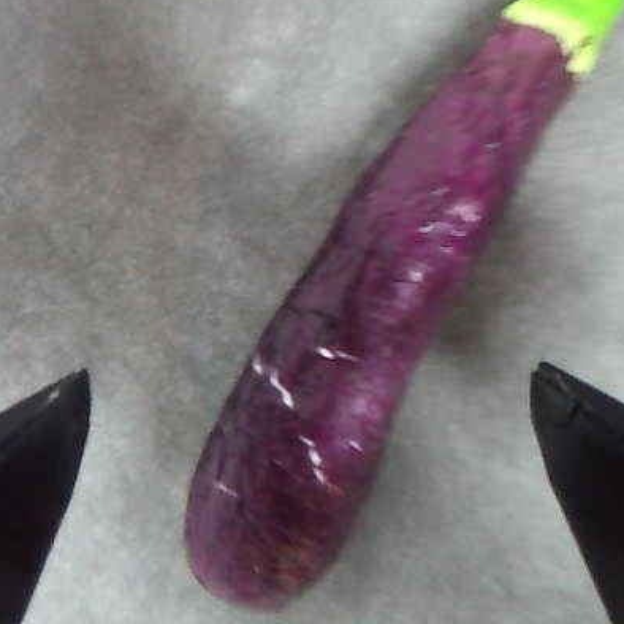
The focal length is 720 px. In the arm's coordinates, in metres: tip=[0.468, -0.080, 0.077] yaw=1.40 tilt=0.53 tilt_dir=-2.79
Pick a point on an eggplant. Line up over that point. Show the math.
Eggplant: at (390, 298)
Going straight down, the gripper lands at: (348, 377)
Gap right in the picture ≈ 0.009 m
Gap up in the picture ≈ 0.018 m
Picture right, in the arm's axes = (cos(yaw), sin(yaw)) = (cos(1.40), sin(1.40)) = (0.170, 0.985)
Picture up, in the arm's axes = (-sin(yaw), cos(yaw)) = (-0.985, 0.170)
Move = gap right · picture right + gap up · picture up = 0.009 · (0.170, 0.985) + 0.018 · (-0.985, 0.170) = (-0.016, 0.012) m
New position = tip + move = (0.468, -0.080) + (-0.016, 0.012) = (0.452, -0.068) m
Length of the move = √((-0.016)² + 0.012²) = 0.02000 m
Lined up already (within 0.02 m)? 0.02000 ≥ 0.02, so no
